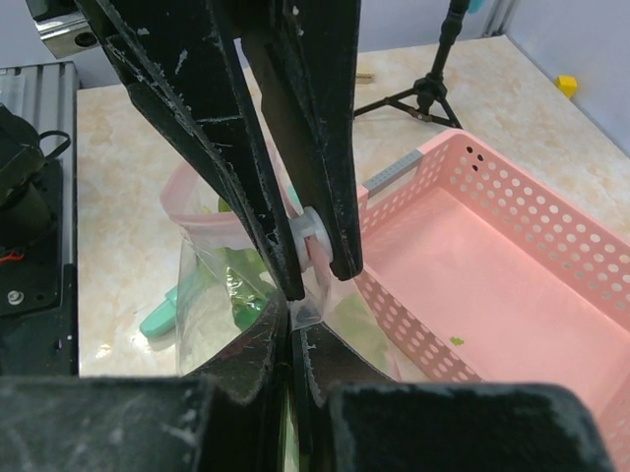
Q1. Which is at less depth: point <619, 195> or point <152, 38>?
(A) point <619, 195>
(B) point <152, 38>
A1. (B)

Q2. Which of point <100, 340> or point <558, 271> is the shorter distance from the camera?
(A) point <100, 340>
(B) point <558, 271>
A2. (A)

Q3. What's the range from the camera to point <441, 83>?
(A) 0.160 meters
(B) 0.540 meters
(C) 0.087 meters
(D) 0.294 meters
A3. (B)

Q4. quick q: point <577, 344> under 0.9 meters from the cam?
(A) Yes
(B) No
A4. (A)

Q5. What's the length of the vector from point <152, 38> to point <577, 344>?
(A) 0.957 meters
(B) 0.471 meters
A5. (B)

